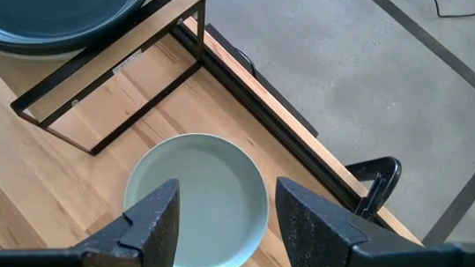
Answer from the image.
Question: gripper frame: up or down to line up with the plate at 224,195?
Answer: Move down.

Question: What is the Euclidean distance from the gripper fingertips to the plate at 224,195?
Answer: It's 28.9 cm.

